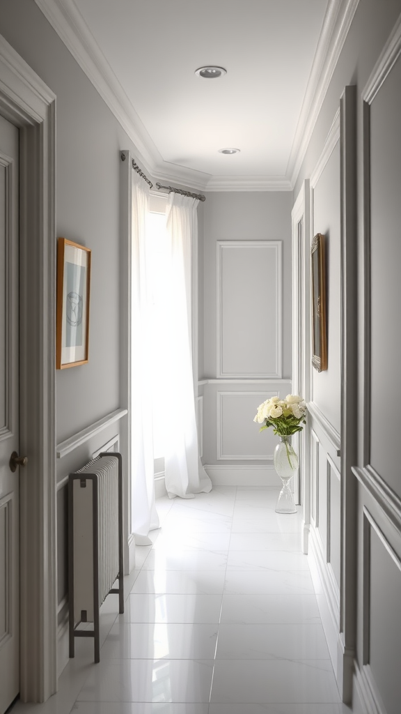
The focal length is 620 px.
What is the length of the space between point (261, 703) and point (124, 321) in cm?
232

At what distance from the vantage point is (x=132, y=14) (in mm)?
2748

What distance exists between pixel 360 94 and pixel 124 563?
9.31 feet

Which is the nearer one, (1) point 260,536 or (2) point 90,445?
(2) point 90,445

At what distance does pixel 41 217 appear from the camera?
236cm

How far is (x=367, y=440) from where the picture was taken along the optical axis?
2.18m

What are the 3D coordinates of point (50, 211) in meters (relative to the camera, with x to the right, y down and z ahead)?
(-0.59, -0.57, 2.44)

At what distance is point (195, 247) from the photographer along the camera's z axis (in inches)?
227

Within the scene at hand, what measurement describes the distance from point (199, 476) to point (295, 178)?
2820 millimetres

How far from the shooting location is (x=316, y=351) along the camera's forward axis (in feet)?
11.8

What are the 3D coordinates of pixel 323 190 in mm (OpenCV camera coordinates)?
(668, -907, 3385)

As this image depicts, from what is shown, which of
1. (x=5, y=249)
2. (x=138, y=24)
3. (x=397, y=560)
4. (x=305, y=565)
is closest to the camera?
(x=397, y=560)

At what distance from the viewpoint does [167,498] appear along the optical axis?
557 cm

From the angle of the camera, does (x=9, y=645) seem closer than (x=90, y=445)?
Yes

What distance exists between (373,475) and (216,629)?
56.2 inches

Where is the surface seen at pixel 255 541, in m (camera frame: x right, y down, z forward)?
(0.38, 1.28, 4.32)

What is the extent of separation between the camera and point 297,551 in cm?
413

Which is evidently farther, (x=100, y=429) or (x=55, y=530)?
(x=100, y=429)

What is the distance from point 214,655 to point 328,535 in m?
0.83

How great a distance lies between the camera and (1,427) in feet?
7.37

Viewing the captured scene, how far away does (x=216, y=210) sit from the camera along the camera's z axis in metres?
5.96

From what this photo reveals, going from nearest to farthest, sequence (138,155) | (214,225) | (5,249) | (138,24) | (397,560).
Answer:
(397,560), (5,249), (138,24), (138,155), (214,225)

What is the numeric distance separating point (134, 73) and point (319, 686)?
3.12 m
